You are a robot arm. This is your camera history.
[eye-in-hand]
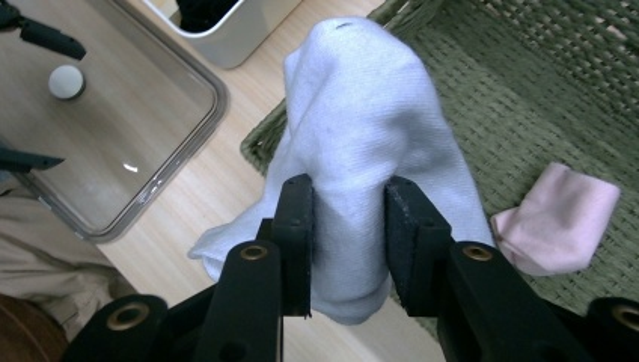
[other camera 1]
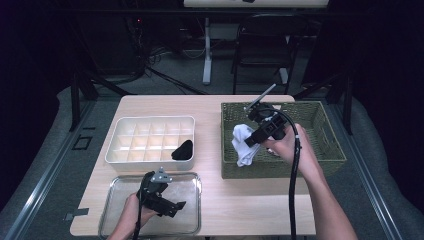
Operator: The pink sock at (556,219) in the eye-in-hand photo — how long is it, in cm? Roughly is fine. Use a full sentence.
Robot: Based on the photo, the length of the pink sock at (556,219) in the eye-in-hand photo is estimated at 9 cm.
